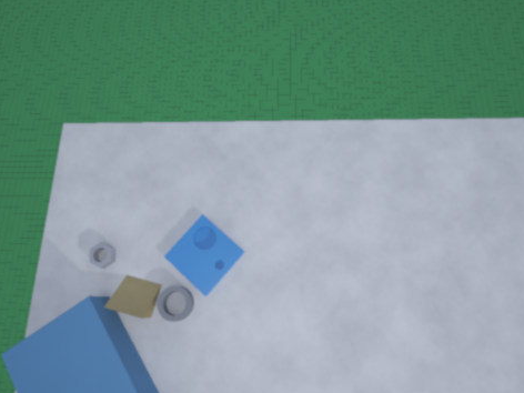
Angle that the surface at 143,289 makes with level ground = 39 degrees
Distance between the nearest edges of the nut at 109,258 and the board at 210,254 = 3.0 inches
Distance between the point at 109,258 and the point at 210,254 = 5.8 inches
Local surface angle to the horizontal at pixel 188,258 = 0 degrees
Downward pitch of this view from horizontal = 75 degrees
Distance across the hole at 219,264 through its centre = 0.5 inches
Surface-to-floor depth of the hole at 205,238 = 0.3 inches
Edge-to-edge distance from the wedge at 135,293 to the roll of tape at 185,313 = 0.3 inches
